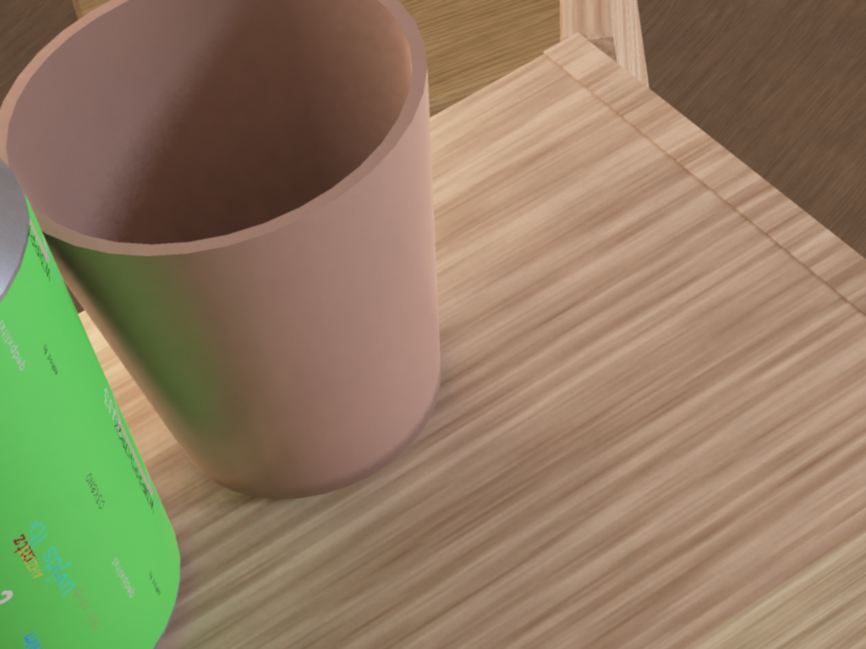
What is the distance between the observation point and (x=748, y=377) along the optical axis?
0.45 m

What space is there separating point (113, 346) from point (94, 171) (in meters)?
0.04

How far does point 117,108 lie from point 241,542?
0.10m

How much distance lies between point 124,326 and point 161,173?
62 mm

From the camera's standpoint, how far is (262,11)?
0.44 m

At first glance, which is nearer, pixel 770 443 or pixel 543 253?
pixel 770 443

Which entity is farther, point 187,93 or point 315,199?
point 187,93

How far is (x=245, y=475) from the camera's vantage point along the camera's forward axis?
446 mm

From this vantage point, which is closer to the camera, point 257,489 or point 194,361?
point 194,361

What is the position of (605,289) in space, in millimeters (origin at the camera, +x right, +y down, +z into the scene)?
(40, -8, 478)

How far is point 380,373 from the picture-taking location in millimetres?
428

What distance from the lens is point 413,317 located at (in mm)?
429

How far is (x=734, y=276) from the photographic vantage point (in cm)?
47.3

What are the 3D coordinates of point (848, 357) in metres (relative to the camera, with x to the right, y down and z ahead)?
(0.091, 0.007, 0.450)

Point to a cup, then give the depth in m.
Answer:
[227,147], 0.463 m

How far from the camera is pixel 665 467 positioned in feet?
1.44

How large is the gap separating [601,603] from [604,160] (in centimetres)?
13.3

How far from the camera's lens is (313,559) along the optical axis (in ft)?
1.44
